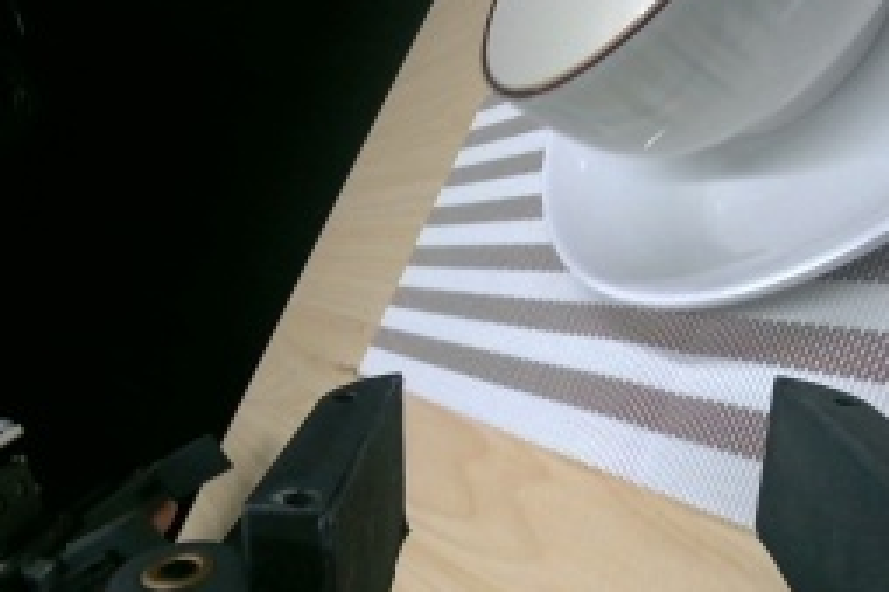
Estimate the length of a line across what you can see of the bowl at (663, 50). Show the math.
Actual size ≈ 9.6 cm
Edge pixels: (481, 56), (862, 56)
Size in the image = 862 − 481 = 381 px
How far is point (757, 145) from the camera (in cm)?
20.5
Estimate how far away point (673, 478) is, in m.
0.19
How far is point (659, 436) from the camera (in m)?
0.20
